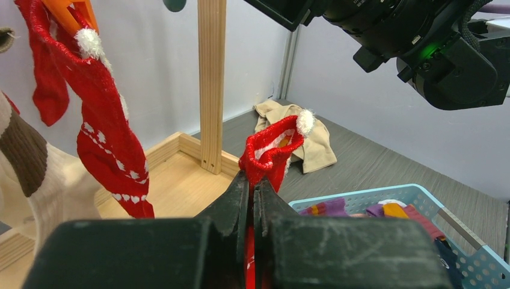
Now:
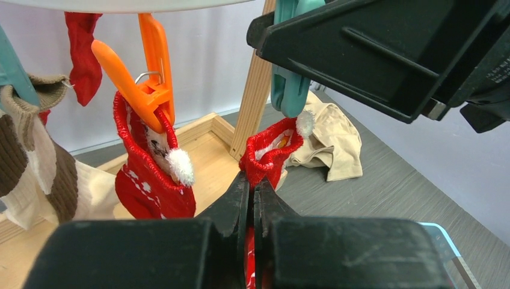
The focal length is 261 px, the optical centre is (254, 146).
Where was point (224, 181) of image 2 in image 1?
[200, 193]
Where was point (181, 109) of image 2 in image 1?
[146, 134]
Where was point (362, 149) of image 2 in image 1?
[331, 138]
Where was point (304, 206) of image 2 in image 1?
[285, 200]
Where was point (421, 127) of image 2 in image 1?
[380, 107]
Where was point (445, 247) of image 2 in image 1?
[430, 203]
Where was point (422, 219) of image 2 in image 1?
[404, 189]
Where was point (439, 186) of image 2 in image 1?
[413, 158]
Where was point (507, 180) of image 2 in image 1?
[467, 134]
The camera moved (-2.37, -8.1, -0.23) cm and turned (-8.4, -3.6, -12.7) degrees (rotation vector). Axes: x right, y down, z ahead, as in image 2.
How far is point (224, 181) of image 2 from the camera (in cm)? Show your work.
In image 1: (200, 193)
Lens distortion: small
Corrected for the turn = (200, 193) rotated by (8.4, 3.6, 12.7) degrees = (213, 143)
Disparity in y = 143 - 181 = -38 px
Pixels from centre = 143 - 146 = -3 px
Depth = (focal length * move down - pixels from centre * move ahead) / disparity = (261 * (-8.1) - (-3) * (-0.23)) / (-38) = (-2114.1 - 0.69) / (-38) = -2114.79 / (-38) = 55.7 cm
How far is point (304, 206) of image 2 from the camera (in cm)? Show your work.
In image 1: (285, 200)
Lens distortion: small
Corrected for the turn = (285, 200) rotated by (8.4, 3.6, 12.7) degrees = (293, 169)
Disparity in y = 169 - 206 = -37 px
Pixels from centre = 169 - 146 = 23 px
Depth = (focal length * move down - pixels from centre * move ahead) / disparity = (261 * (-8.1) - 23 * (-0.23)) / (-37) = (-2114.1 - (-5.29)) / (-37) = -2108.81 / (-37) = 57.0 cm
